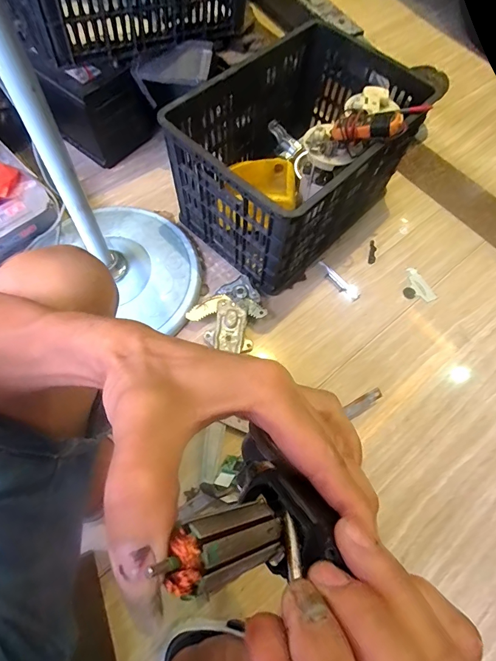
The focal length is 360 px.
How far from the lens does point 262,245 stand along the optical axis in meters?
0.707

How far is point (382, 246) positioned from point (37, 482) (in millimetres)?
846

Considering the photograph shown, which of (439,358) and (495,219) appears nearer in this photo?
(439,358)

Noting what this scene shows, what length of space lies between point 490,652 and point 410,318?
0.594 m

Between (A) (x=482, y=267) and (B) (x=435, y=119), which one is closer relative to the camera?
(A) (x=482, y=267)

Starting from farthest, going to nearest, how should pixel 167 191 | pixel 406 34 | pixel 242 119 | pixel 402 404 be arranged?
pixel 406 34, pixel 167 191, pixel 242 119, pixel 402 404

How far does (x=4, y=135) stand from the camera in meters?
0.939

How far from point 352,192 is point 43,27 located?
66.7 cm

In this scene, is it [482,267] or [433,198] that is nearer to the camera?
[482,267]

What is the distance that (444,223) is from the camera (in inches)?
37.18

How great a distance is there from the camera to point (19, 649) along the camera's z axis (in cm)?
32.6

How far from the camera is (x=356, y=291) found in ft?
2.774

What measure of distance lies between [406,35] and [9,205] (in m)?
1.383

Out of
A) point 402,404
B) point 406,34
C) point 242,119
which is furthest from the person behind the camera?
point 406,34

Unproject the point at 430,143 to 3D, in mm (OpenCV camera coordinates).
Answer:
(525, -537, 1043)

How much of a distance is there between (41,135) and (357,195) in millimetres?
603

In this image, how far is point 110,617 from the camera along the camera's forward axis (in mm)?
587

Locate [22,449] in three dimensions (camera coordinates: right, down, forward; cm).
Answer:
(-19.8, 10.4, 31.8)

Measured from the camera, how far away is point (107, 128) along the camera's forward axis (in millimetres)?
906

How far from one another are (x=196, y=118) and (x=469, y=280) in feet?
2.364

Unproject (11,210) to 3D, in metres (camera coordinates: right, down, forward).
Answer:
(-0.485, -0.246, 0.744)

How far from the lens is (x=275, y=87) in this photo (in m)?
0.858

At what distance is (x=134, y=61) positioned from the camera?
800 mm
